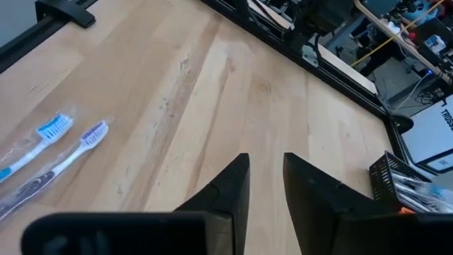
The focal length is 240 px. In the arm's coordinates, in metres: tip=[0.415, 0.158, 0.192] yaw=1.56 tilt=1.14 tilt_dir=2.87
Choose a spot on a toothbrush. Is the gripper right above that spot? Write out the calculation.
Toothbrush: pixel (54, 129)
Where the gripper would land: (159, 250)
Error right in the picture ≈ -0.126 m
Error up in the picture ≈ 0.088 m
Picture right, in the arm's axes = (cos(yaw), sin(yaw)) = (cos(1.56), sin(1.56)) = (0.011, 1.000)
Picture up, in the arm's axes = (-sin(yaw), cos(yaw)) = (-1.000, 0.011)
Move = error right × picture right + error up × picture up = -0.126 × (0.011, 1.000) + 0.088 × (-1.000, 0.011) = (-0.089, -0.125) m
Target = tip + move = (0.415, 0.158) + (-0.089, -0.125) = (0.326, 0.033) m
Length of the move = √((-0.089)² + (-0.125)²) = 0.153 m
Lined up (within 0.02 m)? 0.153 ≥ 0.02, so no
